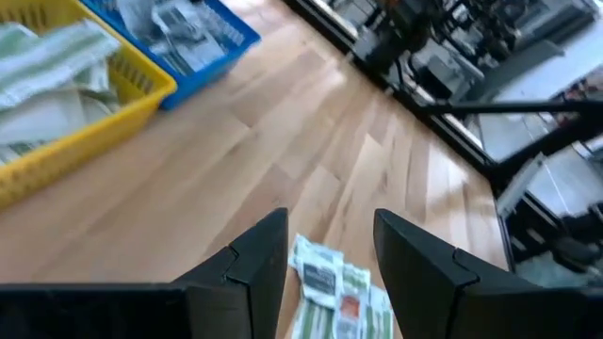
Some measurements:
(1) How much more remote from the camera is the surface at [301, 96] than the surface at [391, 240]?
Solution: Roughly 35.8 centimeters.
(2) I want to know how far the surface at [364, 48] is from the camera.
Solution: Roughly 63.2 centimeters.
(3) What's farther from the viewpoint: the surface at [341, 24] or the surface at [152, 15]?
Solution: The surface at [341, 24].
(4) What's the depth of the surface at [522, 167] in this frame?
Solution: Roughly 63.1 centimeters.
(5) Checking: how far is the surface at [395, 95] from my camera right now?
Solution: Roughly 65.0 centimeters.
